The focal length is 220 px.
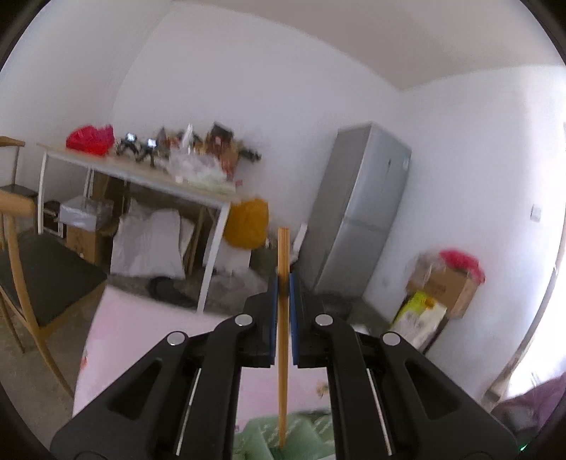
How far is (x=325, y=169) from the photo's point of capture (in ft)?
7.16

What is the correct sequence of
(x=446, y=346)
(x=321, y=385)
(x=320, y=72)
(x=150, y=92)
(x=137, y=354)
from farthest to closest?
(x=320, y=72)
(x=150, y=92)
(x=446, y=346)
(x=321, y=385)
(x=137, y=354)

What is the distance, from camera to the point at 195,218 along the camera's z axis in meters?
1.51

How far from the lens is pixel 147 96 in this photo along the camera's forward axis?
5.114 feet

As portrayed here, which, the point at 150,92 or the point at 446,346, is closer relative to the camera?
the point at 446,346

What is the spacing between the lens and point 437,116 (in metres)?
1.63

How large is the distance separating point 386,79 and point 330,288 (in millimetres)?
2658

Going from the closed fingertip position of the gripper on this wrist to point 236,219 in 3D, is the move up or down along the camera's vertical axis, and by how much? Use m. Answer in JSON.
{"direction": "up", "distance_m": 0.081}

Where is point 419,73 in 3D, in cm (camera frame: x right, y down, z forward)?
(158.8, -178.9, 172.0)

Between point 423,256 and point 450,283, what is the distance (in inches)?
11.85

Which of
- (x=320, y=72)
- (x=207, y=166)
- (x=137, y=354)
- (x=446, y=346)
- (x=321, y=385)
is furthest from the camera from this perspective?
(x=320, y=72)

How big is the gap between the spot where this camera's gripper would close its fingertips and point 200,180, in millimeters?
848

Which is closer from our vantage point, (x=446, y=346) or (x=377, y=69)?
(x=446, y=346)

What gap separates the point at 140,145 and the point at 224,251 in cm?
101.2

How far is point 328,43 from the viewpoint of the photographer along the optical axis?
1.90 metres

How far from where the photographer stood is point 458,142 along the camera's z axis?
1370 mm

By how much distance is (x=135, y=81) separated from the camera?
147.4 cm

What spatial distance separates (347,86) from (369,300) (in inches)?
93.70

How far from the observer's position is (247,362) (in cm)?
6.9

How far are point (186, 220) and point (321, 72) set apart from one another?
2064 millimetres

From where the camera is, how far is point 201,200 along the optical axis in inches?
32.08

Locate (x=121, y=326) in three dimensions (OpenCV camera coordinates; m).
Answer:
(-0.321, 0.199, 0.307)

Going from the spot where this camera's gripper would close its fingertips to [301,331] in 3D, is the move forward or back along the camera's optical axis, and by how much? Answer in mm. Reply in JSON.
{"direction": "back", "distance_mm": 50}

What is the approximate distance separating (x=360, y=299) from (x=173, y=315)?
2.01 meters

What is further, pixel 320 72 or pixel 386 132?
pixel 320 72

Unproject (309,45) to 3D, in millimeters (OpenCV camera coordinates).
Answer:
(284, -2062, 1856)

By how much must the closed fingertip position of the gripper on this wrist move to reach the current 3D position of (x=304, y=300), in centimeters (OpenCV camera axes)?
(1.0, 0.1, -3.1)
